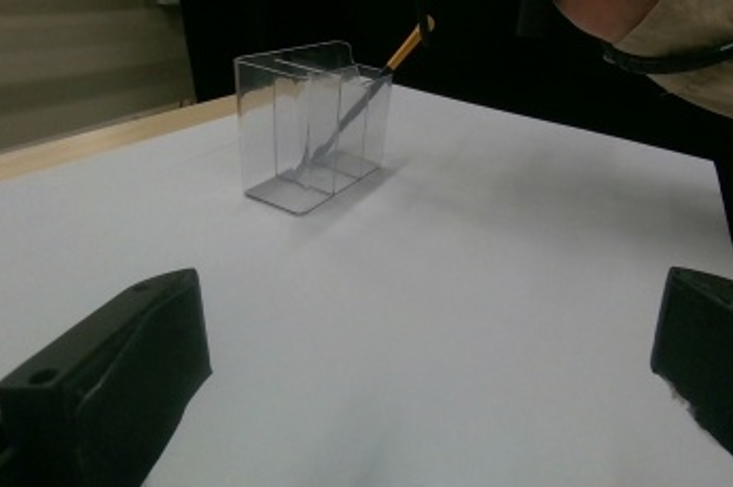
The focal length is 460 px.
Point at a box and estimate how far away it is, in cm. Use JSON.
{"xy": [310, 119], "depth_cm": 30.8}
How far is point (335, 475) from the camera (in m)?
0.18
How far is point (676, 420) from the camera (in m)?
0.22
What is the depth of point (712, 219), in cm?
42.4
